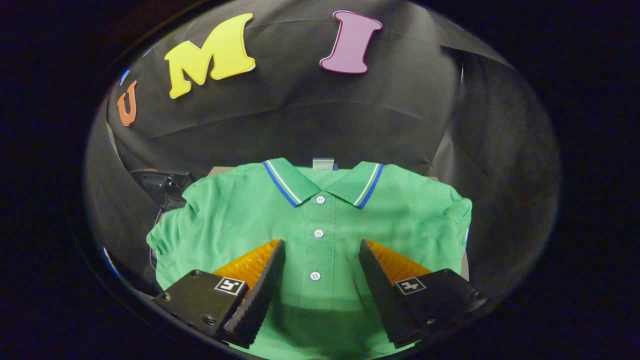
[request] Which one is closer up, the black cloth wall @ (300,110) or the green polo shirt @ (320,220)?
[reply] the green polo shirt
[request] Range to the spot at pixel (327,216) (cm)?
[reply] 18.5 cm
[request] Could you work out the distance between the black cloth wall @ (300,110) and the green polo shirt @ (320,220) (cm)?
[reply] 46.4 cm
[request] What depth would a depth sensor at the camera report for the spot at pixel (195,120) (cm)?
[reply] 42.2 cm
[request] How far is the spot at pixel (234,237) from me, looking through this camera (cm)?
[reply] 16.0 cm
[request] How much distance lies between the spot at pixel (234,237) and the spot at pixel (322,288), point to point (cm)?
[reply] 11.6 cm
